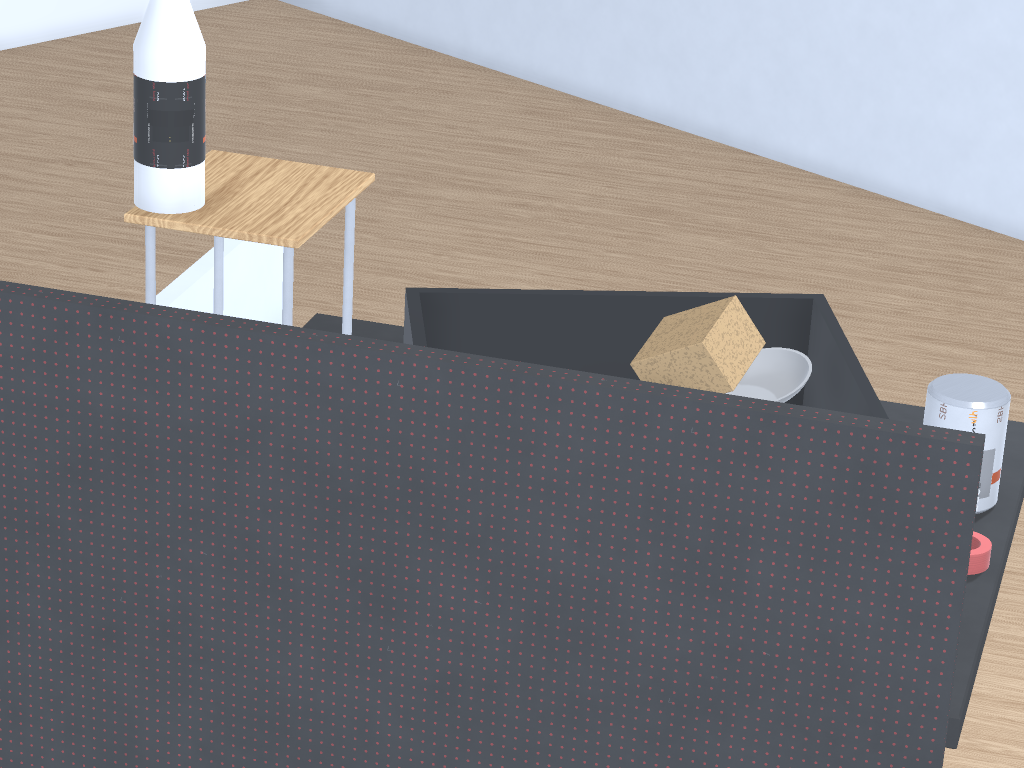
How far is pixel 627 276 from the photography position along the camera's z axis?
16.022 feet

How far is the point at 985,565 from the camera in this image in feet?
7.589

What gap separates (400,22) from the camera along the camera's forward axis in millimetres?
6230

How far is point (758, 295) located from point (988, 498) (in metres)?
0.306

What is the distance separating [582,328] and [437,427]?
31.04 inches

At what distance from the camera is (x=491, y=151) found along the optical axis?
5.513 m

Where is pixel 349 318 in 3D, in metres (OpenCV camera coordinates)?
(-0.147, -0.059, 2.430)

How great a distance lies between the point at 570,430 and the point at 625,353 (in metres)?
0.821

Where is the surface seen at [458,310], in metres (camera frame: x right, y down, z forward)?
(-0.050, -0.069, 2.537)

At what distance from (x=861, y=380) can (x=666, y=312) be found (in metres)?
0.247

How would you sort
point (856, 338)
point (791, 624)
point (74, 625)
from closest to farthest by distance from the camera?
point (791, 624) < point (74, 625) < point (856, 338)

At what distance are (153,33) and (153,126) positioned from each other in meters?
0.078

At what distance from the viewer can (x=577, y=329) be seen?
255.5 cm

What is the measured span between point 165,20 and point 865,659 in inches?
33.02

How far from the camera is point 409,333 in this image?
8.082 ft

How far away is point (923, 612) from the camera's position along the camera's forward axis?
1730 millimetres

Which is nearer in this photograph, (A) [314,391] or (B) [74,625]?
(A) [314,391]

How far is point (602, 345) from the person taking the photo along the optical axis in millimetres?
2563

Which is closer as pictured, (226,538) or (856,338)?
(226,538)

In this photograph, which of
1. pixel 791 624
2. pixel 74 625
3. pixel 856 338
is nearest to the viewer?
pixel 791 624

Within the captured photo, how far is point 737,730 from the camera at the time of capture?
5.905 feet

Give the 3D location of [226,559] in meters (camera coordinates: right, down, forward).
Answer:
(-0.197, 0.121, 1.863)
